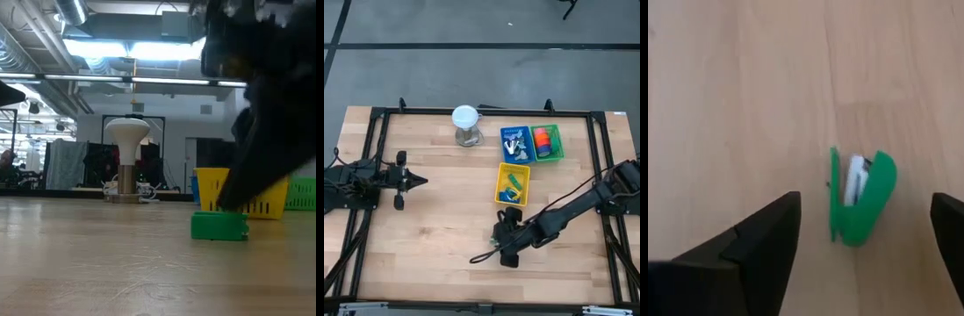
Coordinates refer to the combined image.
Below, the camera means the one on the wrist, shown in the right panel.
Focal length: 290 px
[request] Which of the spot at pixel [727, 80] and the spot at pixel [790, 217] is the camera farther from?
[reply] the spot at pixel [727, 80]
[request] Which of the spot at pixel [738, 177] and the green stapler at [861, 197] is the camera farther from?
[reply] the spot at pixel [738, 177]
[request] Which of the spot at pixel [838, 236] and the spot at pixel [697, 135] is the camera farther from?
[reply] the spot at pixel [697, 135]
[request] How much distance separates the camera from the spot at pixel [756, 205]?
[reply] 5.4 inches
[request] Between the spot at pixel [756, 205] and the green stapler at [861, 197], how far is it?
[reply] 2.0 inches
[request] Along the viewing direction, how far away is the spot at pixel [951, 132]?
[reply] 5.0 inches
